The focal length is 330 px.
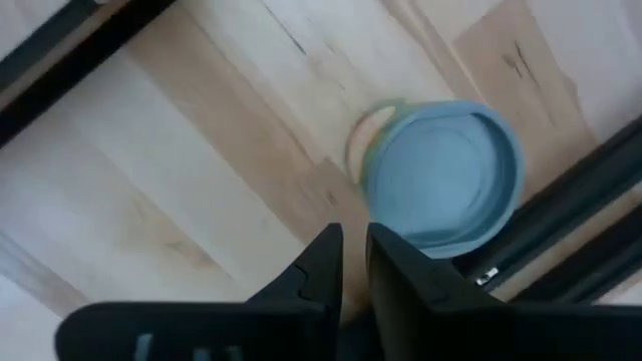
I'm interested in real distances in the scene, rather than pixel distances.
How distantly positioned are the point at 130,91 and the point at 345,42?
0.358 ft

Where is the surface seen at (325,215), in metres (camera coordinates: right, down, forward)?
(0.000, 0.018, 0.186)

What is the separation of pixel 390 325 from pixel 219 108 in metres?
0.130

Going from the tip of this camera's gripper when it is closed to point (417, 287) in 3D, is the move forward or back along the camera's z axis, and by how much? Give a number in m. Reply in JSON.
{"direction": "back", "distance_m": 0.043}

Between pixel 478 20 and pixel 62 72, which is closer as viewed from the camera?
pixel 62 72

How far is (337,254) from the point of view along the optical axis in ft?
0.271

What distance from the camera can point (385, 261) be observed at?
8.3 centimetres

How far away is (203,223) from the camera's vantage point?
176mm

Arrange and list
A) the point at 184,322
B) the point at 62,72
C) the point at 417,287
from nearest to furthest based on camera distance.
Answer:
the point at 184,322, the point at 417,287, the point at 62,72

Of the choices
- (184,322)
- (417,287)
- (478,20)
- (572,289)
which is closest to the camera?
(184,322)

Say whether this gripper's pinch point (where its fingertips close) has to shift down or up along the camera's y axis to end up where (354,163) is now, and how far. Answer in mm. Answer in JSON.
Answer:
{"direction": "up", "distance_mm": 29}

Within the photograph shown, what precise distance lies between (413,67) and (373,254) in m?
0.125

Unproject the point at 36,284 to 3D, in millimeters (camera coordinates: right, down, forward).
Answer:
(-154, 54, 174)

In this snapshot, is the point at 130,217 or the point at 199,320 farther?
the point at 130,217

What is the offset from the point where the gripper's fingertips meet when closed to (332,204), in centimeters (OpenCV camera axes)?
(-0.6, -0.7, 7.7)

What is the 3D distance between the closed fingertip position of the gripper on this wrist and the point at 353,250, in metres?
0.087

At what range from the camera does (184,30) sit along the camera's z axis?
0.153 m

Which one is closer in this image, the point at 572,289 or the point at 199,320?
the point at 199,320

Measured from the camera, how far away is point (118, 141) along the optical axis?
0.161 meters

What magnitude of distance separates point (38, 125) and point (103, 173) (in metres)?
0.035

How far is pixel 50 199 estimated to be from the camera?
163mm

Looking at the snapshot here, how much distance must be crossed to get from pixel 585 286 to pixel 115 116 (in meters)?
0.297

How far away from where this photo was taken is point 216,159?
169 mm

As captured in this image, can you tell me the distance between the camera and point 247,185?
0.175 m

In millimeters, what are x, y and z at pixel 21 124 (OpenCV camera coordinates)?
(-143, -28, 154)

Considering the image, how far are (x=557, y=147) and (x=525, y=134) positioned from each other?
0.082ft

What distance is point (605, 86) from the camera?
0.647ft
